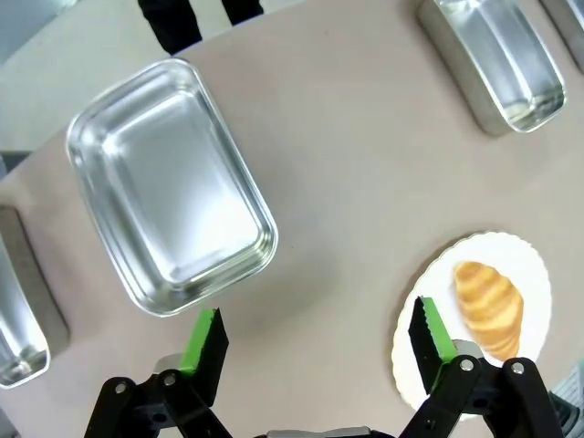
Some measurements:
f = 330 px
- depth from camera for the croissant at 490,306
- About 27.4 centimeters.
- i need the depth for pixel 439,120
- About 30.4 centimeters.
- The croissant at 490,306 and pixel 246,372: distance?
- About 24.6 centimeters.
